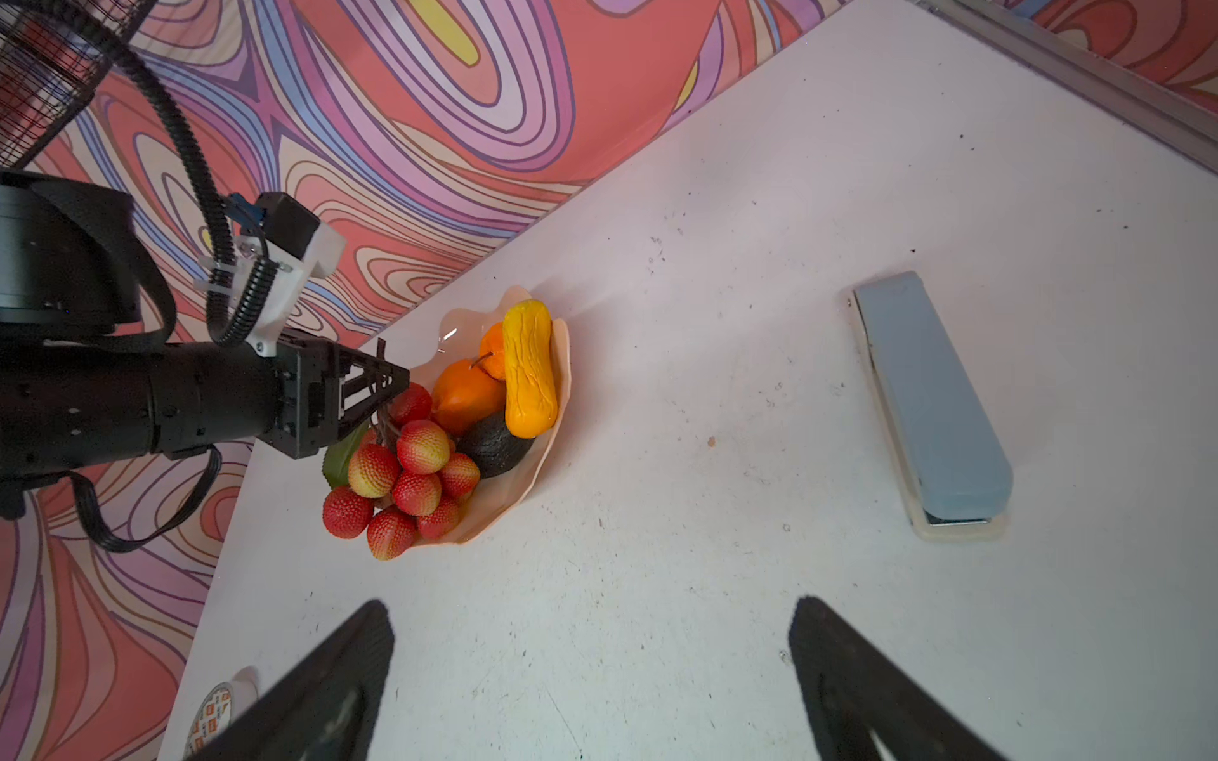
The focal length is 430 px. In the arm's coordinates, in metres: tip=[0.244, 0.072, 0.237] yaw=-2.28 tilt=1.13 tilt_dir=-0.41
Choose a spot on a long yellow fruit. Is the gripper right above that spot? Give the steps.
Long yellow fruit: pixel (526, 321)
Going straight down, the gripper lands at: (779, 650)
Error right in the picture ≈ -0.146 m
Error up in the picture ≈ 0.246 m
Picture right, in the arm's axes = (cos(yaw), sin(yaw)) = (cos(-2.28), sin(-2.28)) = (-0.651, -0.759)
Picture up, in the arm's axes = (-sin(yaw), cos(yaw)) = (0.759, -0.651)
Move = error right × picture right + error up × picture up = -0.146 × (-0.651, -0.759) + 0.246 × (0.759, -0.651) = (0.282, -0.049) m
New position = tip + move = (0.244, 0.072) + (0.282, -0.049) = (0.526, 0.023) m
Length of the move = √(0.282² + (-0.049)²) = 0.286 m
Lined up (within 0.02 m)? 0.286 ≥ 0.02, so no
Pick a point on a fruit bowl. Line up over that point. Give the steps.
Fruit bowl: pixel (471, 323)
Going straight down, the gripper lands at: (779, 650)
Error right in the picture ≈ -0.246 m
Error up in the picture ≈ 0.302 m
Picture right, in the arm's axes = (cos(yaw), sin(yaw)) = (cos(-2.28), sin(-2.28)) = (-0.651, -0.759)
Picture up, in the arm's axes = (-sin(yaw), cos(yaw)) = (0.759, -0.651)
Move = error right × picture right + error up × picture up = -0.246 × (-0.651, -0.759) + 0.302 × (0.759, -0.651) = (0.389, -0.010) m
New position = tip + move = (0.244, 0.072) + (0.389, -0.010) = (0.633, 0.062) m
Length of the move = √(0.389² + (-0.010)²) = 0.389 m
Lined up before moving (within 0.02 m)? 0.389 ≥ 0.02, so no
